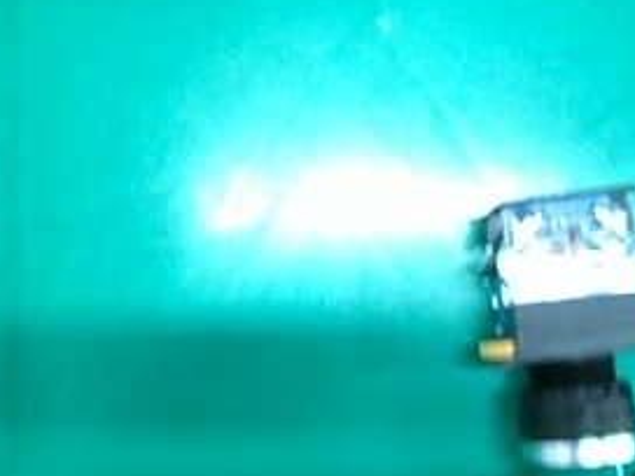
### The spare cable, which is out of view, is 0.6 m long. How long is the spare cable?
0.6 m

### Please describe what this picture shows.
A blurry view of a teal-green surface with a bright white glare across it and a dark, boxy device with a shiny face and a small yellow-orange piece at the right edge.

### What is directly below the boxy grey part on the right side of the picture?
A black cylindrical part

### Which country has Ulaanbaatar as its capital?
Mongolia

### If I'm looking through this camera, how far away is the point near 568,332? Measure in cm. Number only.
21.8

